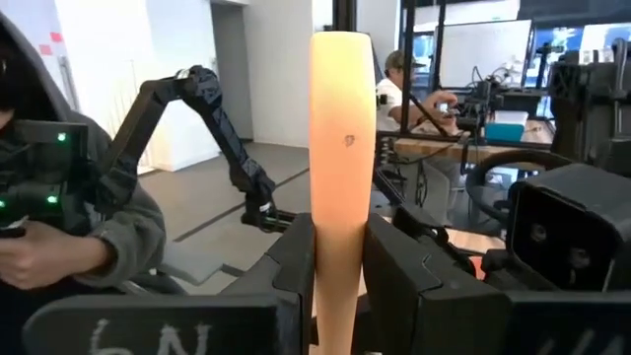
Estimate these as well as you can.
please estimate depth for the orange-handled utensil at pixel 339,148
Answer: 9 centimeters.
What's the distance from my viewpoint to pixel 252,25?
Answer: 460 centimeters.
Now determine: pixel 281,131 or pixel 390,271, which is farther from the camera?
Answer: Pixel 281,131.
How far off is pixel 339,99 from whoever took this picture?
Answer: 8 centimeters.
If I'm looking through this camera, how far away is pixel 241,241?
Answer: 254 centimeters.
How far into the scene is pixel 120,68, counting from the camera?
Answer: 350 centimeters.
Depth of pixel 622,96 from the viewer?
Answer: 26 centimeters.
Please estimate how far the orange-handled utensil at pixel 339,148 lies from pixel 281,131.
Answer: 489 centimeters.
